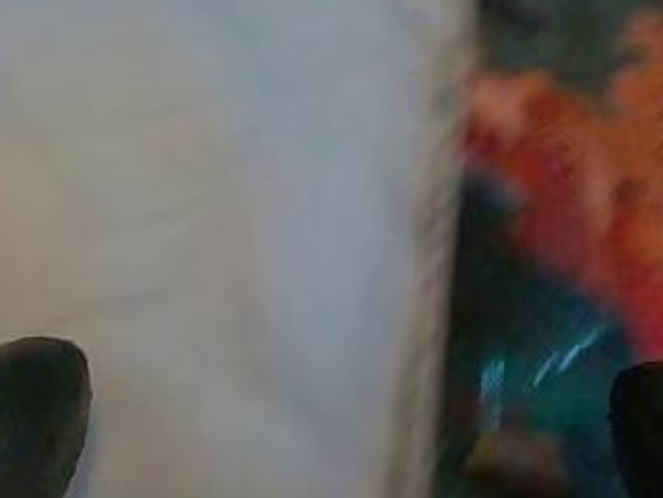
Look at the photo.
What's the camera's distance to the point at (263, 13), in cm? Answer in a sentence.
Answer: The distance between the lens and the point at (263, 13) is 16.6 centimeters.
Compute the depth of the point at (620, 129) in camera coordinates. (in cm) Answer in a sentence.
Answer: Along the camera's viewing axis, the point at (620, 129) is 14.8 centimeters out.
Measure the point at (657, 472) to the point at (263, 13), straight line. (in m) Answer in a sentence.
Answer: Taking depth into account, the point at (657, 472) and the point at (263, 13) are 0.115 meters apart.
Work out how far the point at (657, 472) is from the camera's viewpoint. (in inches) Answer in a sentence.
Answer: The z-distance from the camera to the point at (657, 472) is 3.3 inches.
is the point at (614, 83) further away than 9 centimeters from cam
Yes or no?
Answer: yes
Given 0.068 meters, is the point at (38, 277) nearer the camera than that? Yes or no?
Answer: no
